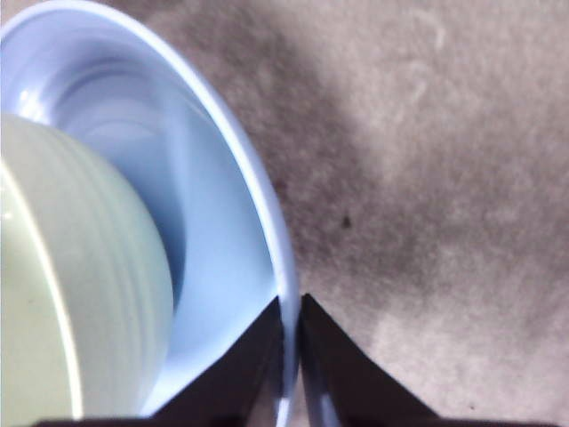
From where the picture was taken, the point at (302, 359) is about 4 in away.
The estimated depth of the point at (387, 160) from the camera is 5 in.
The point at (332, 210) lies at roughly 5 in from the camera.
